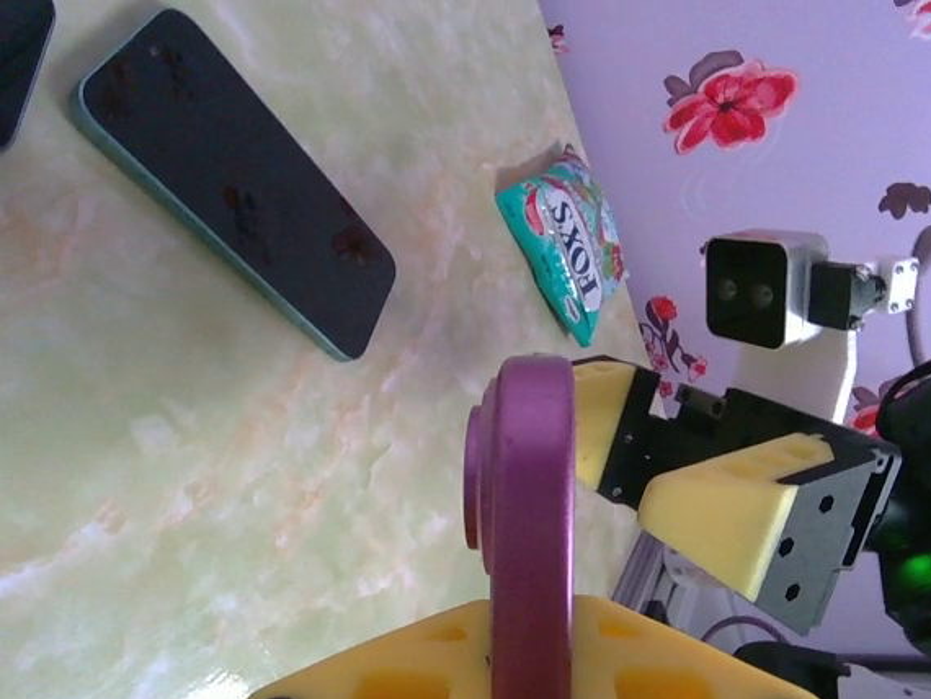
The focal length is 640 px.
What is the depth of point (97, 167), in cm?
22.0
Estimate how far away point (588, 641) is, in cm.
7.5
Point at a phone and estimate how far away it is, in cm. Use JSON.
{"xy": [531, 539], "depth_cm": 5.9}
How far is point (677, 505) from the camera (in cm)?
17.8
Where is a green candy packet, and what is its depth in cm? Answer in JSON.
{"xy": [569, 262], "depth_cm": 48.8}
